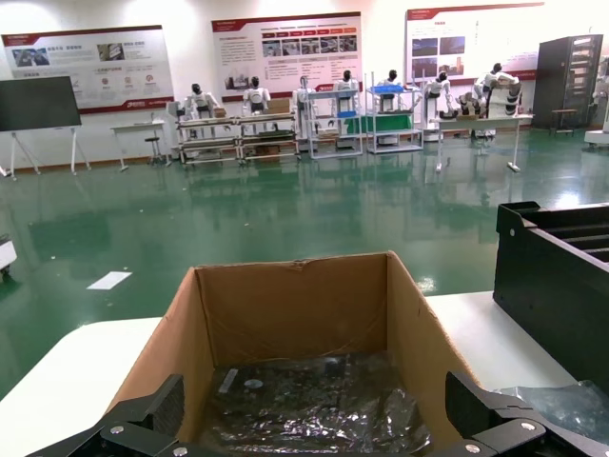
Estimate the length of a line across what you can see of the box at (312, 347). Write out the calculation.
Actual span ≈ 25.1 cm
Edges: (147, 343), (456, 351)
Span in pixels = √((456 - 147)² + (351 - 343)²) = 309 px
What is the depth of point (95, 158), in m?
6.843
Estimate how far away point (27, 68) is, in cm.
629.1
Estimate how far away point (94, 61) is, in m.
6.374
